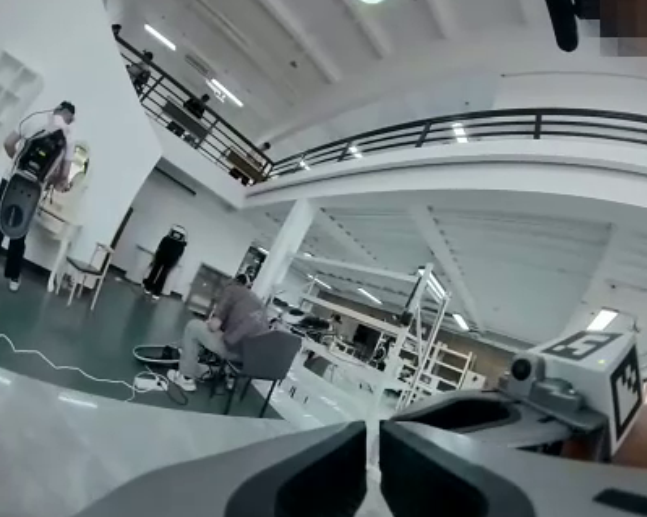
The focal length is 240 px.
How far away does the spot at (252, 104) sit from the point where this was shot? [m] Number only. 5.454
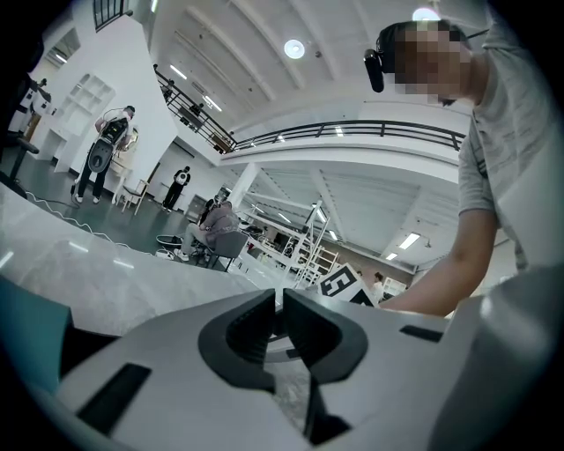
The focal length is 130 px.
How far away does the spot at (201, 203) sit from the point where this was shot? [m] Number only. 5.019
